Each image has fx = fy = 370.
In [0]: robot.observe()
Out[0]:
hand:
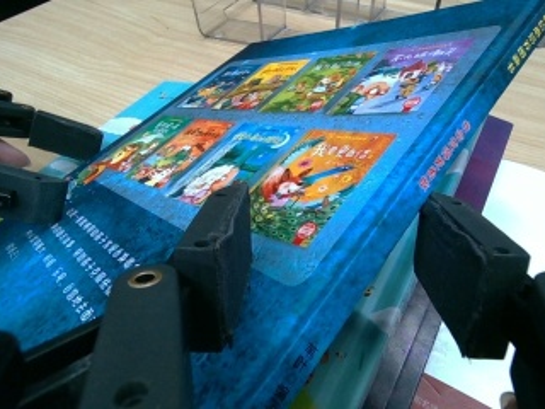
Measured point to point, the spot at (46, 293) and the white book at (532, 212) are 0.226 metres apart.
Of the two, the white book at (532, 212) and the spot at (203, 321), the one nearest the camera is the spot at (203, 321).
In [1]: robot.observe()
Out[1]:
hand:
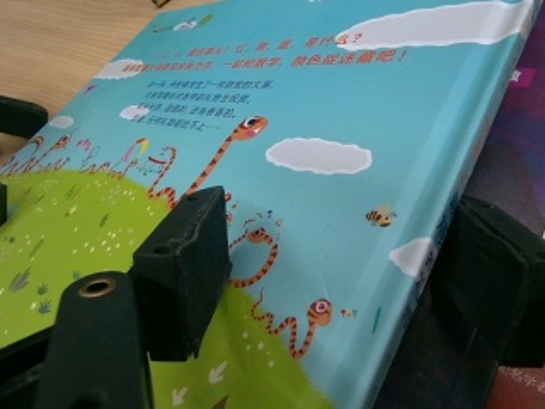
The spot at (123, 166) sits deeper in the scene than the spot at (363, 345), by 0.104 metres.
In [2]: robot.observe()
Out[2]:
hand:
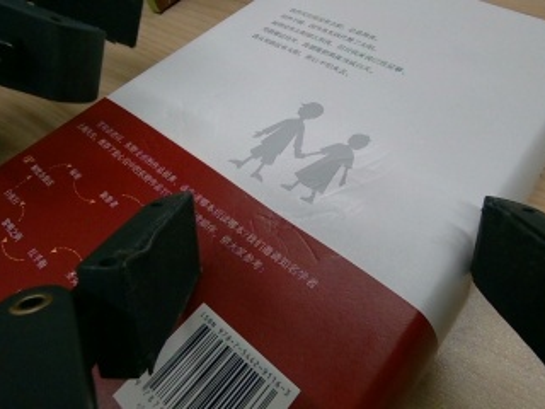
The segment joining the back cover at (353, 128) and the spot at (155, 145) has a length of 0.066 metres.
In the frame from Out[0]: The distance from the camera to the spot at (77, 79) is 0.374 metres.
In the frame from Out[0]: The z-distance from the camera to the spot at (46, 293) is 0.144 metres.
